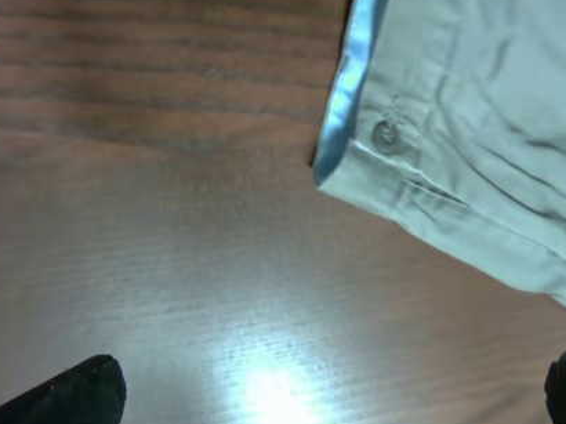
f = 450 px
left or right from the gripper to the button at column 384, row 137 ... right
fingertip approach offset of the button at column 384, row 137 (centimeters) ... 16.5
